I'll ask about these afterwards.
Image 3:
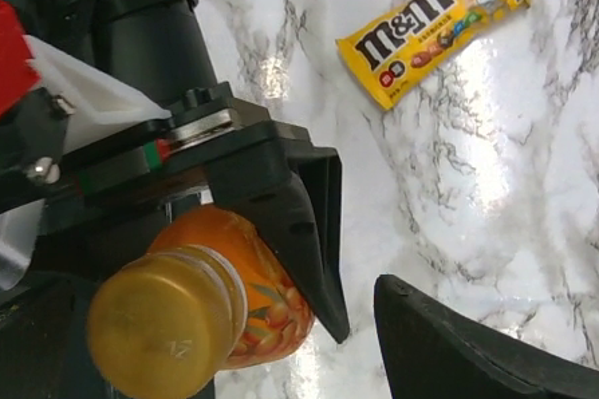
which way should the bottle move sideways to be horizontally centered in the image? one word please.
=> right
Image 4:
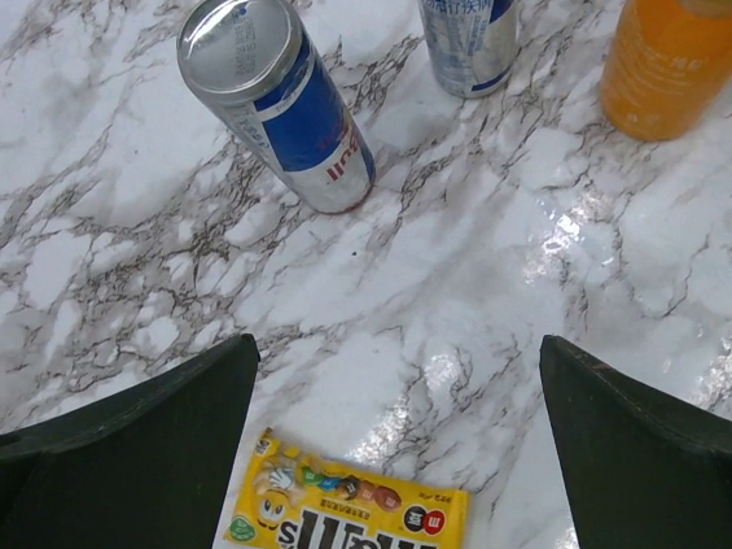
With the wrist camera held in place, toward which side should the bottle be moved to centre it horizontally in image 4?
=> left
